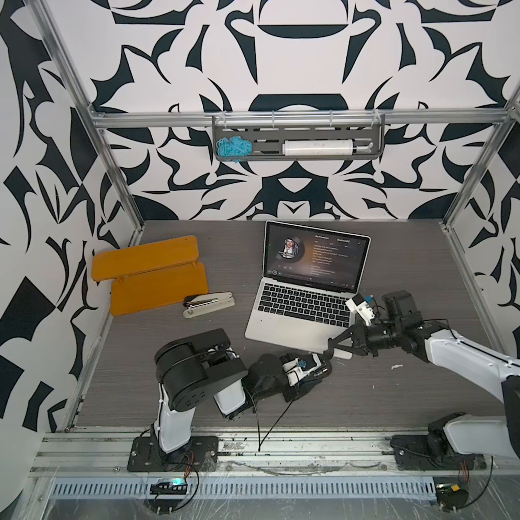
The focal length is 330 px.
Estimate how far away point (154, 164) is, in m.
1.07
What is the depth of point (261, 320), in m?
0.96
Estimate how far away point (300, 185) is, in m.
1.14
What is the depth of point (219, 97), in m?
0.91
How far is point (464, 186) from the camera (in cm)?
112.6
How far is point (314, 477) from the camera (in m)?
0.72
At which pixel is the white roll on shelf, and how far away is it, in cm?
(291, 147), 90.7 cm
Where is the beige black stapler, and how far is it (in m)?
(196, 304), 0.978 m
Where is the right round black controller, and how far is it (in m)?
(444, 493), 0.723 m
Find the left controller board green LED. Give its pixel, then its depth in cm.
(166, 486), 73.5 cm
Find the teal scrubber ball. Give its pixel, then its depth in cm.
(235, 147), 92.0 cm
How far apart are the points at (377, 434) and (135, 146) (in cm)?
105.4
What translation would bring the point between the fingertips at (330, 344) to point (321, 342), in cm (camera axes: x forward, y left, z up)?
10.3, 0.9, -2.2
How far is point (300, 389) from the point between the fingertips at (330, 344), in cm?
12.9
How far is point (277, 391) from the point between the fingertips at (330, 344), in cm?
16.9
